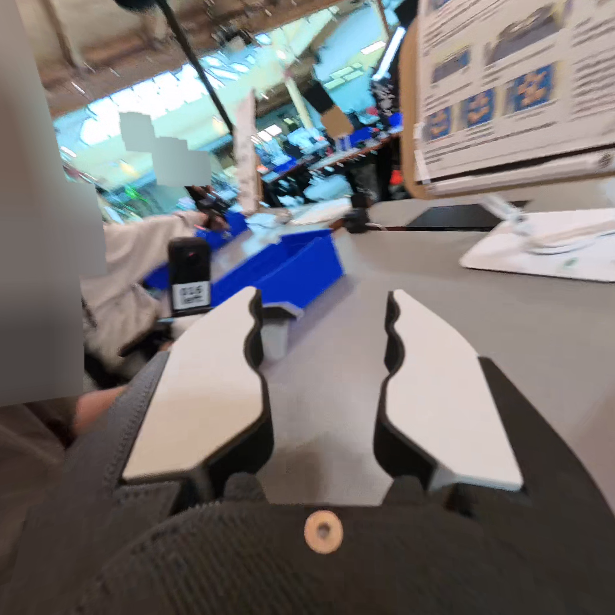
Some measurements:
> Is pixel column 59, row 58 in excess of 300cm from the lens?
yep
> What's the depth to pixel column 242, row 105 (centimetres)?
139.5cm
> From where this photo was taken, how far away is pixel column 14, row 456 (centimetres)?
29.7cm
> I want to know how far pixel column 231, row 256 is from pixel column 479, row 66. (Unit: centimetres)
113.0cm
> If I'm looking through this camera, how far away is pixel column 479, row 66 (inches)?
13.9in
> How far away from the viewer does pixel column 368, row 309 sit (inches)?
20.9in
